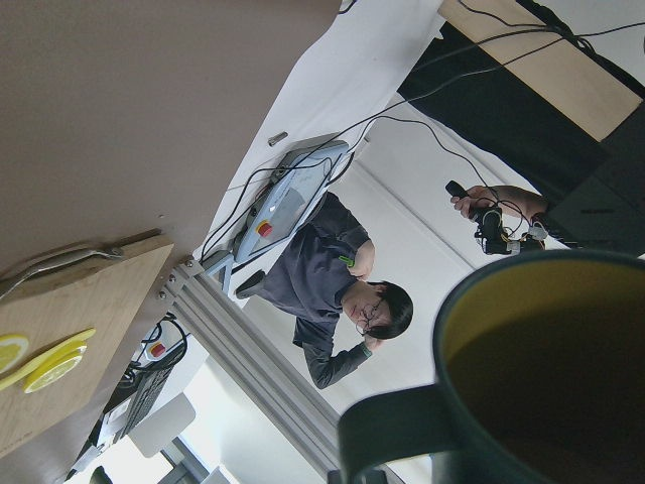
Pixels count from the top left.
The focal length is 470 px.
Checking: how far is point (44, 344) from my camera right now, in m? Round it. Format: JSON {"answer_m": 0.42}
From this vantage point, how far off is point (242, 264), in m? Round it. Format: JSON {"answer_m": 1.11}
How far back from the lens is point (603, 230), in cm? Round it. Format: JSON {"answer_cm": 88}
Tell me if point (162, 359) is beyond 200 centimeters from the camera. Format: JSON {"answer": false}
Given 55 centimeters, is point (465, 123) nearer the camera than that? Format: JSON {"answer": false}
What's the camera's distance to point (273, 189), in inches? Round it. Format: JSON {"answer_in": 34}
